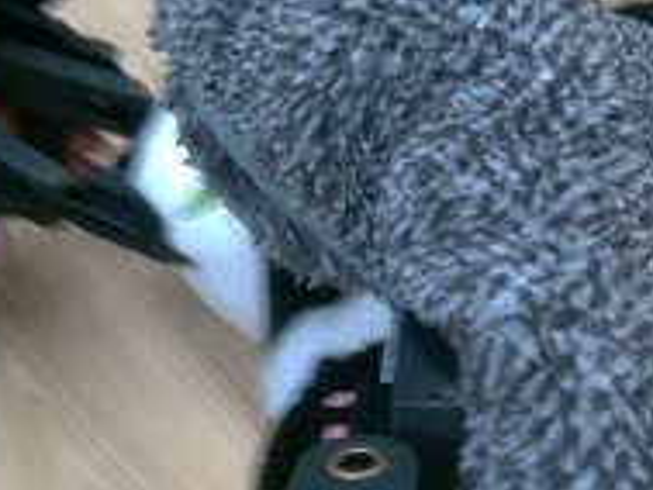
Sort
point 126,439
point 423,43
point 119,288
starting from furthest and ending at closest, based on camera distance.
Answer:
1. point 119,288
2. point 126,439
3. point 423,43

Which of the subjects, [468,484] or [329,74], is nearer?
[468,484]

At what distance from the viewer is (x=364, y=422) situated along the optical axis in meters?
0.087

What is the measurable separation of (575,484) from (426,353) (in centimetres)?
2.5

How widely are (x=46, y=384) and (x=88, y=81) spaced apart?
0.122 metres

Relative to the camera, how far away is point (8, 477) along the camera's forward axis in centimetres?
29.9

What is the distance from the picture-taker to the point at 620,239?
3.12 inches

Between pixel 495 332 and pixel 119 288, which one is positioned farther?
pixel 119 288

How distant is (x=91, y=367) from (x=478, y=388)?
0.266m

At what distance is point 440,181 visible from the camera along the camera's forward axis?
0.087 metres

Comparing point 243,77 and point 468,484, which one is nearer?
point 468,484

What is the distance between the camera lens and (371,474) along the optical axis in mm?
70

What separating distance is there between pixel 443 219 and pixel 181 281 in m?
0.251

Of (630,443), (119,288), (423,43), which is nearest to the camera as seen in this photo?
(630,443)

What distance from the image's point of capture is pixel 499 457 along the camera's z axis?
69 millimetres

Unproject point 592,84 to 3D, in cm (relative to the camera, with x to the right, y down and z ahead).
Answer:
(3.2, -1.9, 8.7)

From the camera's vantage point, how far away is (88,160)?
0.302m

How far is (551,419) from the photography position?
0.224ft

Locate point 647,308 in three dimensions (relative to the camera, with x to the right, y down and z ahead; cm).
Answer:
(3.5, 0.7, 7.7)

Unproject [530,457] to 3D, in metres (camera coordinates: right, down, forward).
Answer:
(0.019, 0.020, 0.067)

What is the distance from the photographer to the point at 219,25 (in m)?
0.100

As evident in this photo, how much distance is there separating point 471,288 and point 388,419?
0.018 m

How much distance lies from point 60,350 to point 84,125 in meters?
0.095
